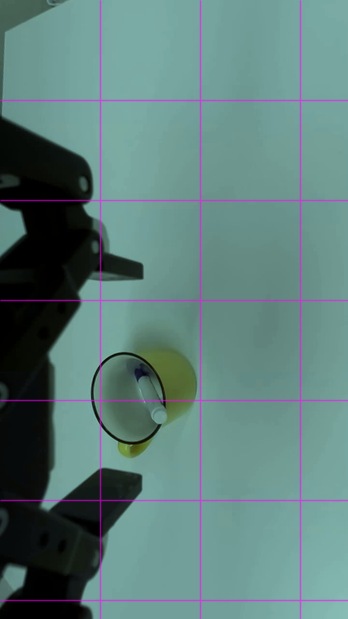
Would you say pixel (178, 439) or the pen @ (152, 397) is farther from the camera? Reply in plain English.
From the camera's viewpoint, the farther of pixel (178, 439) and the pen @ (152, 397) is pixel (178, 439).
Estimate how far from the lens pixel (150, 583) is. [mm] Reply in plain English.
Pixel (150, 583) is at a depth of 461 mm.
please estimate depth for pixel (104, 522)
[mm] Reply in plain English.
Looking through the camera, pixel (104, 522) is about 126 mm away.
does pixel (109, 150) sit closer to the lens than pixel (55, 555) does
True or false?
false
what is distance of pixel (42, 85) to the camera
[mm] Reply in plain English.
Judging by eye, pixel (42, 85) is 549 mm from the camera.
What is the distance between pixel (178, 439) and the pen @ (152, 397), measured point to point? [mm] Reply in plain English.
Going straight from pixel (178, 439) to the pen @ (152, 397) covers 110 mm.
